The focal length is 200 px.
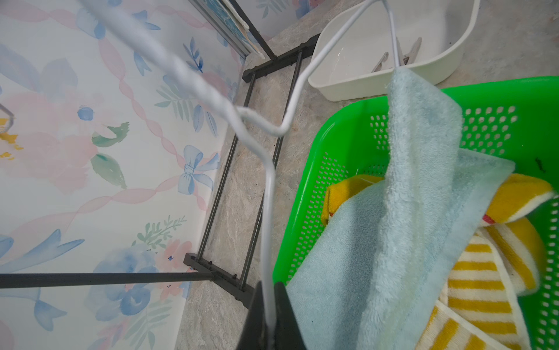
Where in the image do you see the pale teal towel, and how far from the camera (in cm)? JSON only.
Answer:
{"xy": [408, 212], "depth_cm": 13.4}

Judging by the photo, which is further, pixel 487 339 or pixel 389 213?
pixel 487 339

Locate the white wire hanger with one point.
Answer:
[267, 193]

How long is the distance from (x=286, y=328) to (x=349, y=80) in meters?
0.357

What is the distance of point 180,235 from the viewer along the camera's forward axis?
1.851 ft

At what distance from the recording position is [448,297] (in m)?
0.189

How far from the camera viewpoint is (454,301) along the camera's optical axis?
18.6 cm

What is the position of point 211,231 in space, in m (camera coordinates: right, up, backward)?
(-0.181, -0.141, -0.553)

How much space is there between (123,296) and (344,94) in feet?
2.108

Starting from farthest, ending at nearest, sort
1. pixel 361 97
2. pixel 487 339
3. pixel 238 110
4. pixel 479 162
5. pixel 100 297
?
pixel 100 297 > pixel 361 97 > pixel 479 162 > pixel 487 339 > pixel 238 110

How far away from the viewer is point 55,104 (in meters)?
0.402

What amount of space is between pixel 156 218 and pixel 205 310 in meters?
0.252

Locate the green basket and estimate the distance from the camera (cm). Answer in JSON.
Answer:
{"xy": [341, 127], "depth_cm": 28.6}

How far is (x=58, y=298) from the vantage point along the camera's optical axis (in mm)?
382

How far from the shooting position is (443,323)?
0.575ft

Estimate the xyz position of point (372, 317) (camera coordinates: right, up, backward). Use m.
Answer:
(0.060, -0.081, -0.122)

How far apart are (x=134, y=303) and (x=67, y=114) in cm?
42.5

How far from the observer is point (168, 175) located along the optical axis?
21.84 inches

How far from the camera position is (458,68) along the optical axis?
293mm

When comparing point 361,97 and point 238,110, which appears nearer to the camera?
point 238,110
